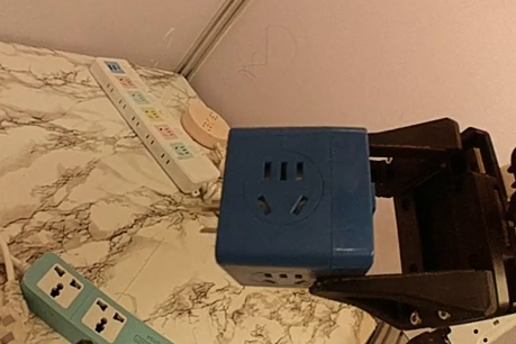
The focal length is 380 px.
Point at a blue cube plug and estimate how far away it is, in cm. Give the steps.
Position in the image: (298, 192)
Edge pixels: (220, 207), (374, 207)
Size in the image = 374 - 220 = 154 px
Physical size ≈ 5.8 cm
Distance from the camera = focal length · physical size / size in the image = 380 · 5.8 / 154 = 14.3 cm
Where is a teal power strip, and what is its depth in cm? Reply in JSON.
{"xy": [61, 297], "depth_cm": 28.6}
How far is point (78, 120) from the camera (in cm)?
51.3
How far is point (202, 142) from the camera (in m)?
0.700
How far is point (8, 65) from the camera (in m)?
0.485
